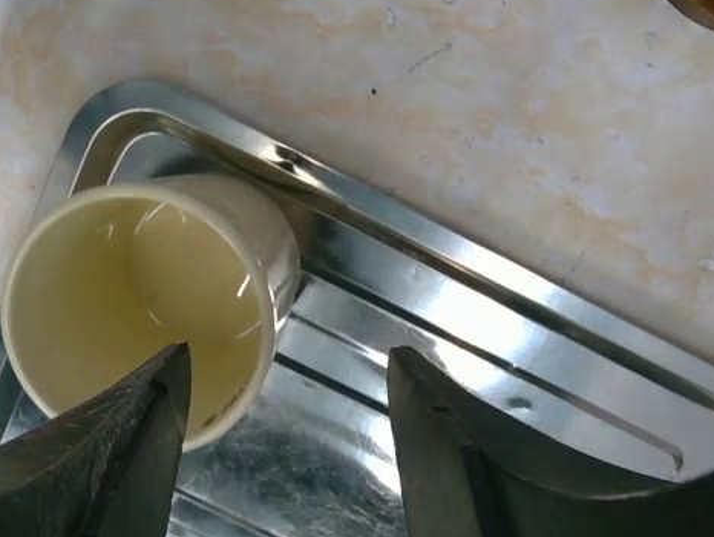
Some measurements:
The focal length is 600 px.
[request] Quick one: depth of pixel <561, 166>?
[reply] About 25.3 cm.
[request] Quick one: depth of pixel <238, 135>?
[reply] About 23.9 cm.
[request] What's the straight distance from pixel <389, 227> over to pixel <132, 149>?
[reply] About 11.3 cm.
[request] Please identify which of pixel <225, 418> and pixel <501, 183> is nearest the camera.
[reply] Pixel <225, 418>.
